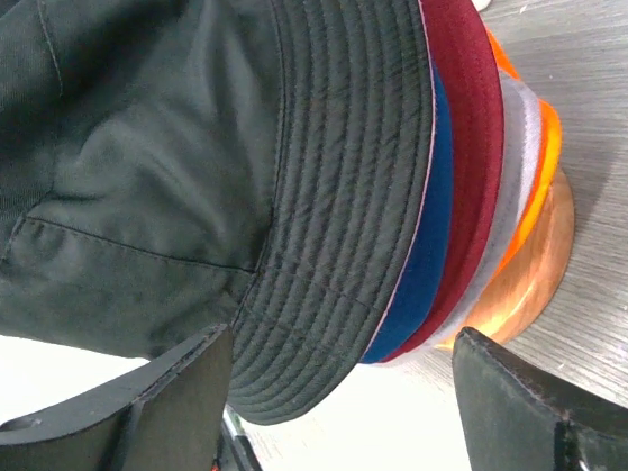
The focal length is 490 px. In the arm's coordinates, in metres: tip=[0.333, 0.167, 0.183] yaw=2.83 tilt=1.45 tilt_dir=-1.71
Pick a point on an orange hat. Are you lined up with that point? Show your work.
Orange hat: at (548, 135)
Spot straight below the gripper: (622, 407)
Offset right in the image ~ 0.037 m (as if seen from straight overhead; perspective puts the point's pixel left of the landing spot)
Offset up in the image ~ 0.102 m
Image right, in the arm's axes = (cos(yaw), sin(yaw)) = (cos(2.83), sin(2.83)) = (-0.952, 0.307)
Image up, in the arm's axes = (-sin(yaw), cos(yaw)) = (-0.307, -0.952)
Move = offset right * image right + offset up * image up = 0.037 * (-0.952, 0.307) + 0.102 * (-0.307, -0.952) = (-0.067, -0.086) m
New position = tip + move = (0.333, 0.167) + (-0.067, -0.086) = (0.266, 0.081) m
Length of the move = sqrt((-0.067)**2 + (-0.086)**2) = 0.109 m
Lined up (within 0.02 m)? 0.109 >= 0.02, so no
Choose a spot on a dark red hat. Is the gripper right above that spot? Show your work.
Dark red hat: at (469, 147)
Spot straight below the gripper: (622, 407)
Offset right in the image ~ 0.022 m (as if seen from straight overhead; perspective puts the point's pixel left of the landing spot)
Offset up in the image ~ 0.086 m
Image right, in the arm's axes = (cos(yaw), sin(yaw)) = (cos(2.83), sin(2.83)) = (-0.952, 0.307)
Image up, in the arm's axes = (-sin(yaw), cos(yaw)) = (-0.307, -0.952)
Move = offset right * image right + offset up * image up = 0.022 * (-0.952, 0.307) + 0.086 * (-0.307, -0.952) = (-0.047, -0.075) m
New position = tip + move = (0.333, 0.167) + (-0.047, -0.075) = (0.286, 0.092) m
Length of the move = sqrt((-0.047)**2 + (-0.075)**2) = 0.089 m
Lined up (within 0.02 m)? 0.089 >= 0.02, so no
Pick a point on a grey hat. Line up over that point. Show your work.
Grey hat: at (518, 181)
Spot straight below the gripper: (622, 407)
Offset right in the image ~ 0.025 m (as if seen from straight overhead; perspective puts the point's pixel left of the landing spot)
Offset up in the image ~ 0.078 m
Image right, in the arm's axes = (cos(yaw), sin(yaw)) = (cos(2.83), sin(2.83)) = (-0.952, 0.307)
Image up, in the arm's axes = (-sin(yaw), cos(yaw)) = (-0.307, -0.952)
Move = offset right * image right + offset up * image up = 0.025 * (-0.952, 0.307) + 0.078 * (-0.307, -0.952) = (-0.048, -0.067) m
New position = tip + move = (0.333, 0.167) + (-0.048, -0.067) = (0.285, 0.100) m
Length of the move = sqrt((-0.048)**2 + (-0.067)**2) = 0.082 m
Lined up already (within 0.02 m)? 0.082 >= 0.02, so no
